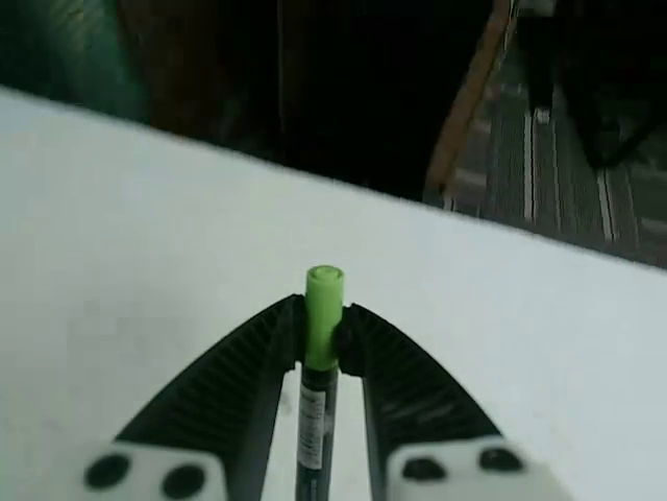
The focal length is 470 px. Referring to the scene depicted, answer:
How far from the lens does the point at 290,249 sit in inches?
15.89

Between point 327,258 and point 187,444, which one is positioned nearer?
point 187,444

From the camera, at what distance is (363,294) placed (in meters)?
0.386

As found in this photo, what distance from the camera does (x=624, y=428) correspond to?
0.346m

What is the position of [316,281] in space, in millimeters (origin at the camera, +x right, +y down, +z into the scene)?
(-7, 8, 127)

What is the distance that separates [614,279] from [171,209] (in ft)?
1.320

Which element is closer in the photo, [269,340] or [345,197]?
[269,340]

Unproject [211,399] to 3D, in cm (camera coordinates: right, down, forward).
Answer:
(-2.7, 3.0, 9.5)

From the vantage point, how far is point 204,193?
0.431 m

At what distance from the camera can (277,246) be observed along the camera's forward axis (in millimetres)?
404

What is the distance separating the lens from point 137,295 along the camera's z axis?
36.2cm

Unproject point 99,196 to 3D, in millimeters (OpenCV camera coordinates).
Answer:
(-214, -48, 414)

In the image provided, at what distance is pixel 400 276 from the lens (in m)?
0.401

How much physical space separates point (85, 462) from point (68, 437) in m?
0.277

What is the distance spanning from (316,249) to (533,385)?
202 millimetres

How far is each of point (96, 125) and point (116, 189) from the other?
3.68 inches

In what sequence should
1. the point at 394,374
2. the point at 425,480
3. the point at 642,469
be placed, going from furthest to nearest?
the point at 642,469 → the point at 394,374 → the point at 425,480

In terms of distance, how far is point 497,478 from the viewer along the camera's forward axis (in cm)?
7.4

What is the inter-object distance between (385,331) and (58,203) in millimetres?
387

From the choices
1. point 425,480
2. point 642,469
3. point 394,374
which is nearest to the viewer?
point 425,480

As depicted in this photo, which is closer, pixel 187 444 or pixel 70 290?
pixel 187 444

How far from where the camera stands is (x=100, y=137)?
1.507ft

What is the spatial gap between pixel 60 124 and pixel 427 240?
374mm
